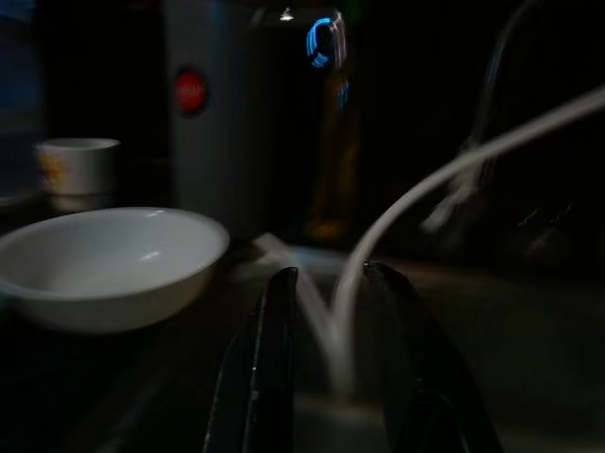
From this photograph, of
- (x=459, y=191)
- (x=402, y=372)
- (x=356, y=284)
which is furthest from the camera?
(x=459, y=191)

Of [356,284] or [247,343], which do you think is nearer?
[247,343]

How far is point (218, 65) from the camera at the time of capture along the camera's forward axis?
361 millimetres

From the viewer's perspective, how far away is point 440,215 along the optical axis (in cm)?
42.7

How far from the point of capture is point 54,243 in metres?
0.300

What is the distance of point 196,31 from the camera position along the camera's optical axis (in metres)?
0.350

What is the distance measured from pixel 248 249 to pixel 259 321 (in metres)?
0.365

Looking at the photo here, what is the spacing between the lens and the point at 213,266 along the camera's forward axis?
0.882 feet

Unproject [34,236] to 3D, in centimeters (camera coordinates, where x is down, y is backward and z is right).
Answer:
(1.6, -28.7, -20.5)

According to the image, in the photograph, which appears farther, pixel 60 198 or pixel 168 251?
pixel 60 198

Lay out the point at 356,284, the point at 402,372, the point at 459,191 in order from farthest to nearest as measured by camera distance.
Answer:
the point at 459,191, the point at 356,284, the point at 402,372

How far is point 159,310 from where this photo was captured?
238mm

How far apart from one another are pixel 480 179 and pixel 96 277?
39.0 cm

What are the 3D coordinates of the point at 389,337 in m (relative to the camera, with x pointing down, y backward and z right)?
(0.026, -0.080, 0.019)

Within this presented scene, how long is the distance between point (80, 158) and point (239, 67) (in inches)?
8.91

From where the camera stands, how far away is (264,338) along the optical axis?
0.242ft

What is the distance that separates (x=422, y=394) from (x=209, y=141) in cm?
36.3

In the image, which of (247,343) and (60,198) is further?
(60,198)

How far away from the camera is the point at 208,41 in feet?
1.154

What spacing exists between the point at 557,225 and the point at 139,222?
48.8 cm

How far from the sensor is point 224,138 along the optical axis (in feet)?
1.279

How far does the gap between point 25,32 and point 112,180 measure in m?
0.191

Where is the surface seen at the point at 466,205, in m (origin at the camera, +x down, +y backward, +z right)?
(-0.012, -0.410, 0.180)
